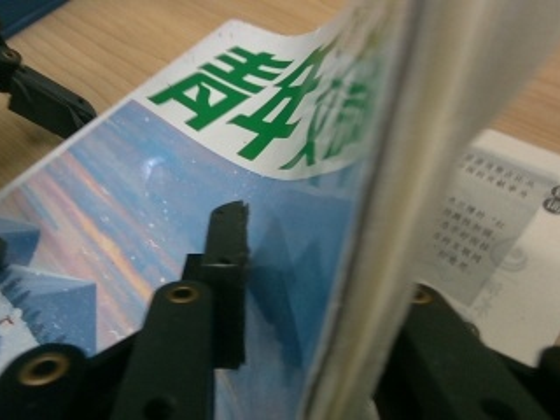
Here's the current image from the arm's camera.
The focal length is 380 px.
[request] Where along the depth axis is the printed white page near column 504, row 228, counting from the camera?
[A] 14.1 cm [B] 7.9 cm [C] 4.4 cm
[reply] A
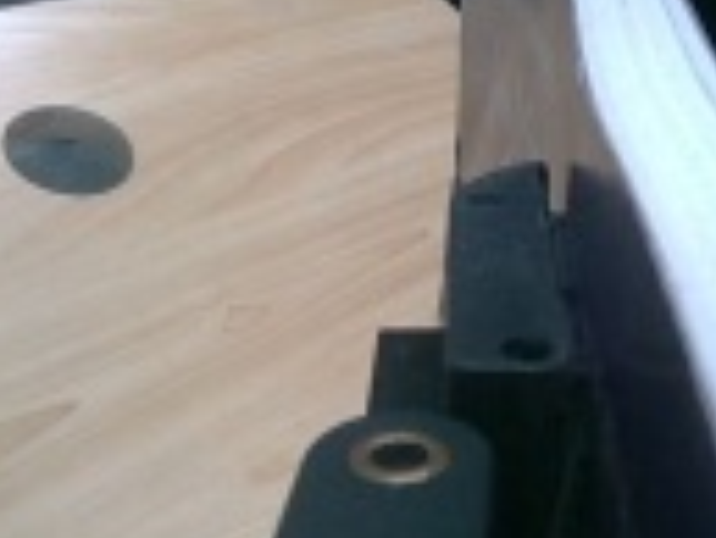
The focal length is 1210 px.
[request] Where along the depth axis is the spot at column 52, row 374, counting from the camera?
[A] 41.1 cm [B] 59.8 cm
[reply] A
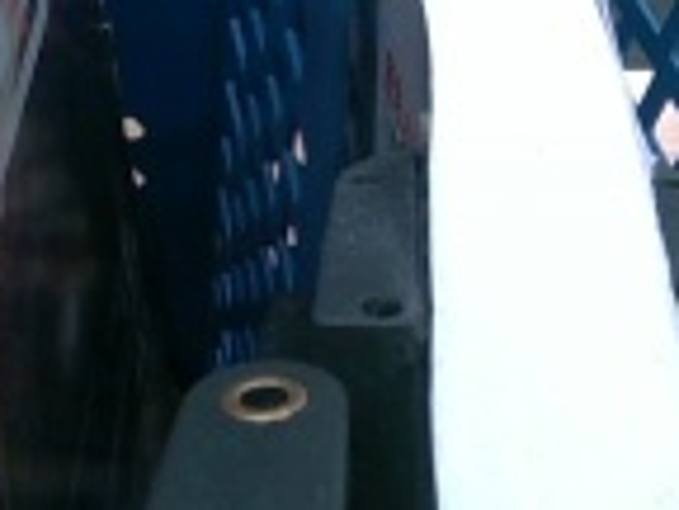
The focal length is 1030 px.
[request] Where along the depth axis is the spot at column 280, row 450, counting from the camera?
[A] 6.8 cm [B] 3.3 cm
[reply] A
